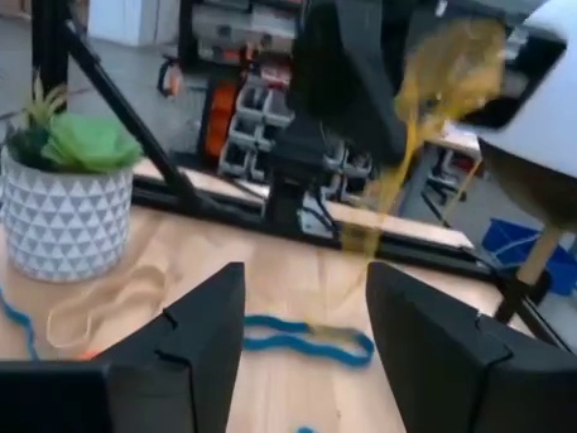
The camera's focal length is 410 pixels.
Query: Do I correct left or right to get aligned with the white pot at (65, 210)?
Result: left
Query: distance camera the white pot at (65, 210)
Report lengths in centimetres. Leave out the unit.
Result: 40
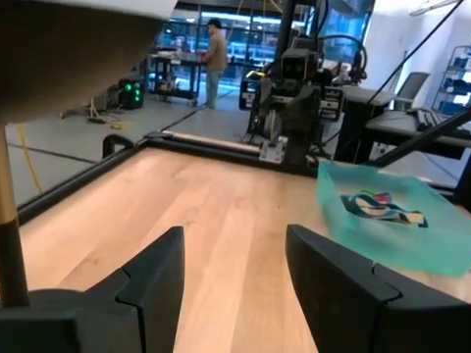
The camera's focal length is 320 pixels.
Query: Do I correct left or right to get aligned with the mint-green bin at (440, 249)?
Result: right
Query: distance camera the mint-green bin at (440, 249)
Report lengths in centimetres. Leave out the unit.
Result: 41
